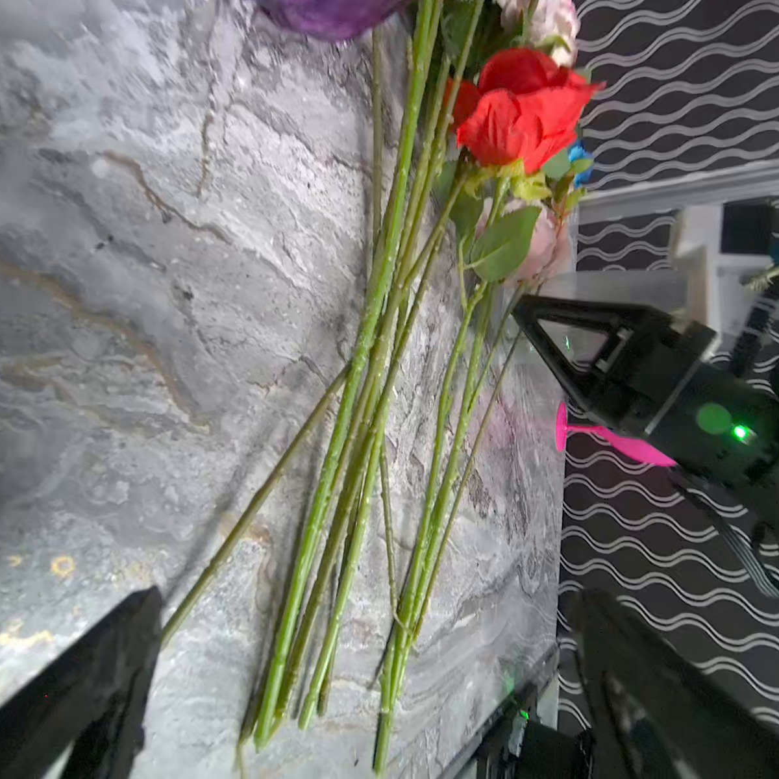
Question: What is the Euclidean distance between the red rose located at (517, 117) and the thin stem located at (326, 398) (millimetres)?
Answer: 167 mm

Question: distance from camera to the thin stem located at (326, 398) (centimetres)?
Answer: Approximately 18.7 cm.

